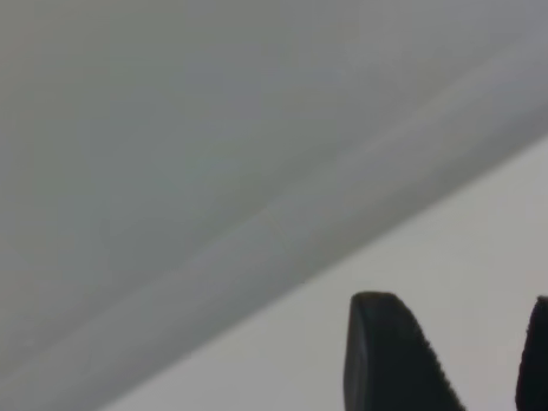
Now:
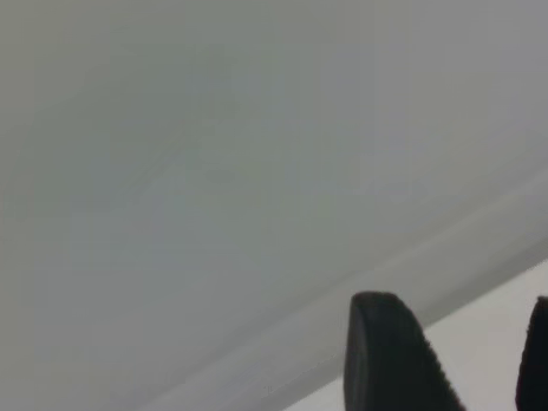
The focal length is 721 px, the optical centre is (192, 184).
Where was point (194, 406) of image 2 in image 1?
[211, 266]
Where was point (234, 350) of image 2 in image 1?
[255, 202]
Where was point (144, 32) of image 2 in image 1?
out of view
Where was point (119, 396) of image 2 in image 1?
[125, 259]
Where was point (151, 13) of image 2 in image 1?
out of view
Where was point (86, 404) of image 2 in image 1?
[88, 269]
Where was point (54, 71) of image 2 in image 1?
out of view
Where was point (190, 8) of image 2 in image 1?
out of view
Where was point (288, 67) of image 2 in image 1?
out of view
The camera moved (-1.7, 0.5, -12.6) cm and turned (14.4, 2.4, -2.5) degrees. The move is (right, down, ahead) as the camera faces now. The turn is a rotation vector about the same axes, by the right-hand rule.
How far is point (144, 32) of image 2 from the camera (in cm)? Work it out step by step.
Same point in image 1: out of view, so can't triangulate
Depth by eye ≈ 52.5 cm
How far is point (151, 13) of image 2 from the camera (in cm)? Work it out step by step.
Same point in image 1: out of view, so can't triangulate
Depth by eye ≈ 51.9 cm
